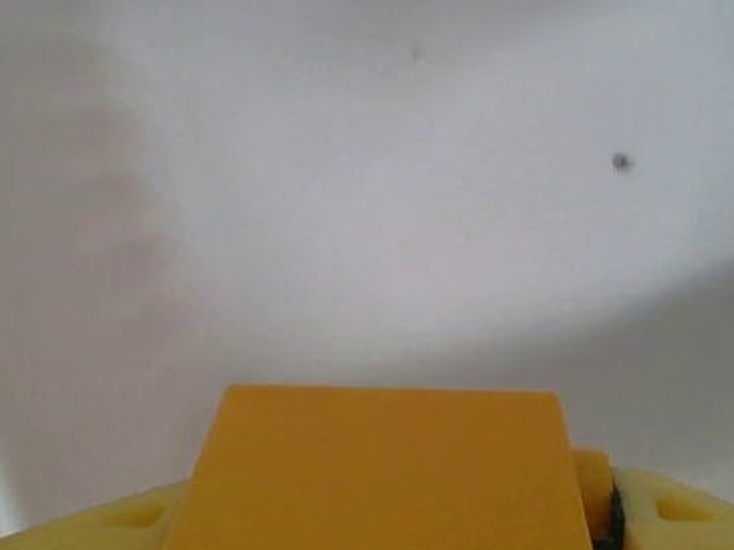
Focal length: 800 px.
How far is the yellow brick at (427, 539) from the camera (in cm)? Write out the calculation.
True span ≈ 3.7 cm
Edge pixels: (166, 539), (587, 539)
Span in pixels = 587 − 166 = 421 px
Depth = focal length × true span ÷ span in pixels = 800 × 3.7 ÷ 421 = 7.0 cm
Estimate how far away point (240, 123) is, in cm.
17.9
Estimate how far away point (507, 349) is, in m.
0.178
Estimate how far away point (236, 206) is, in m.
0.182
